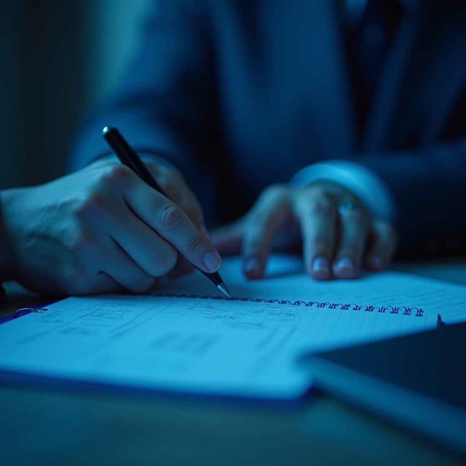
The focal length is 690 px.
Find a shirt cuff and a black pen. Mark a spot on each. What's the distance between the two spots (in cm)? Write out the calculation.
Shirt cuff: pixel (352, 183), depth ≈ 63.6 cm
Black pen: pixel (145, 175), depth ≈ 45.8 cm
Gap across the image ≈ 16.9 cm
Depth gap = 63.6 - 45.8 = 17.8 cm
Distance = √(gap across the image² + depth gap²) = √(16.9² + 17.8²) = 24.5 cm
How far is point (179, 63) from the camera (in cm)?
84.7
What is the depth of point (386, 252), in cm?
55.0
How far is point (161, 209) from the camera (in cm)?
43.0
